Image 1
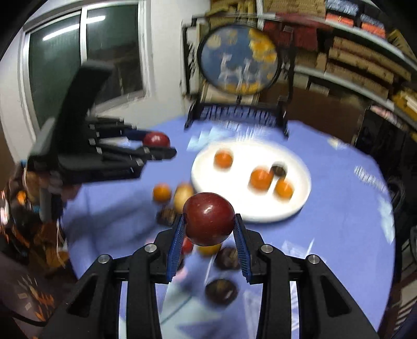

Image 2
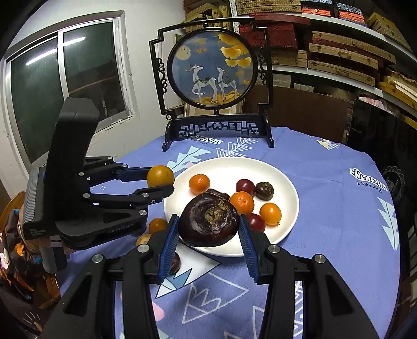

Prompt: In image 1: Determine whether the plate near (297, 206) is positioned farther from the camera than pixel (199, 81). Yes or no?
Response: No

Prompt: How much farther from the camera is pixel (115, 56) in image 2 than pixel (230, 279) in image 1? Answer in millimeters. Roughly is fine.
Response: 745

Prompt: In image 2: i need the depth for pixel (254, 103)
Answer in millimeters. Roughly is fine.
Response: 1174

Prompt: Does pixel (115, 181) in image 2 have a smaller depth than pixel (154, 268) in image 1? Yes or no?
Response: No

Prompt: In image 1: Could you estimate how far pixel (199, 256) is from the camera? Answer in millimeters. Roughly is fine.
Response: 222

